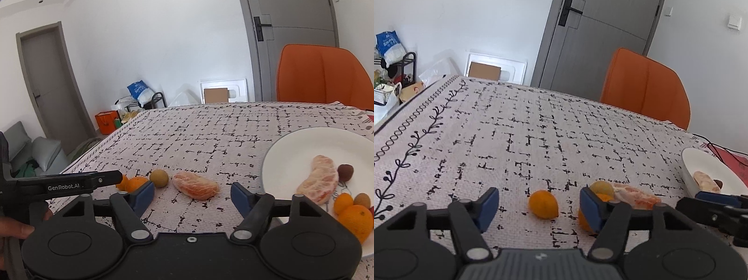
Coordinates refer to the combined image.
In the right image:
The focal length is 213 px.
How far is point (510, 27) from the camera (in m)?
1.41
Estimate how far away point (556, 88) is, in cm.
166.4
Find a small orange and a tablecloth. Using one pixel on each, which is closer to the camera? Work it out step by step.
Small orange: pixel (543, 204), depth ≈ 17.1 cm
Tablecloth: pixel (514, 133), depth ≈ 27.7 cm
Comparison: 17.1 < 27.7
Closer to the camera: small orange
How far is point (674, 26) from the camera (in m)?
1.18
